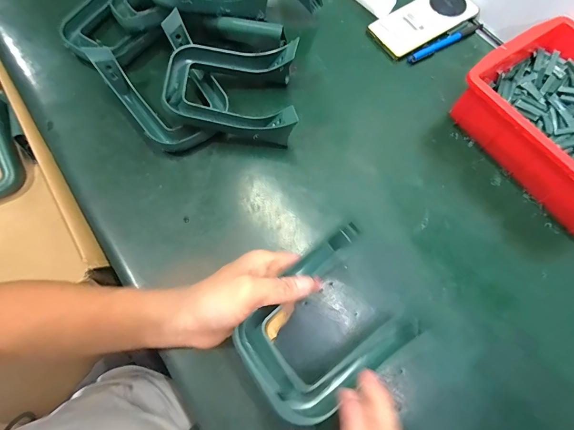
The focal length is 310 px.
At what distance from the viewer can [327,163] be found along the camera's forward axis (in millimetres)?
403

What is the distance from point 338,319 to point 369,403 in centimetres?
11.5

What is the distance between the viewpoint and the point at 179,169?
393 millimetres

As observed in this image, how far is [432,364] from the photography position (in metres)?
0.32

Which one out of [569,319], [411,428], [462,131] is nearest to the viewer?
[411,428]

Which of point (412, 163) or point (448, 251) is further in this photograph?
point (412, 163)

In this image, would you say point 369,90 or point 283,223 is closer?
point 283,223

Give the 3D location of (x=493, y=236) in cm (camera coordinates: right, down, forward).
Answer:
(24.3, 2.5, 36.8)

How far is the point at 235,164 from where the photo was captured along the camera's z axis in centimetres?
39.6

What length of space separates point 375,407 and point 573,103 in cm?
45.0

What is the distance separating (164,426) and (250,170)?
0.980 ft

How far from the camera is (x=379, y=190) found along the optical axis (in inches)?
15.25

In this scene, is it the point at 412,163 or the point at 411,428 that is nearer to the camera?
the point at 411,428

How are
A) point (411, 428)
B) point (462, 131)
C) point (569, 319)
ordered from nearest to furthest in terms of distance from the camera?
point (411, 428), point (569, 319), point (462, 131)

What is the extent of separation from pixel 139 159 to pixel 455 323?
41.6 cm

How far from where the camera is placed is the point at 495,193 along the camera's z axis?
38.7cm

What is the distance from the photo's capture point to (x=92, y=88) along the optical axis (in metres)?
0.43

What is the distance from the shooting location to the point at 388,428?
21.3 centimetres

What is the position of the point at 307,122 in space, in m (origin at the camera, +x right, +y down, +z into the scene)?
(0.029, -0.126, 0.425)

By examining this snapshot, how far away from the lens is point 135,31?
42.9 cm

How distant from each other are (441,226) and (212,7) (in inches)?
16.36

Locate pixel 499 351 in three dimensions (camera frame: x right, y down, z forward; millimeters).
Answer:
(219, 141, 321)

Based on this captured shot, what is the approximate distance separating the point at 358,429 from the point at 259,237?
0.21m
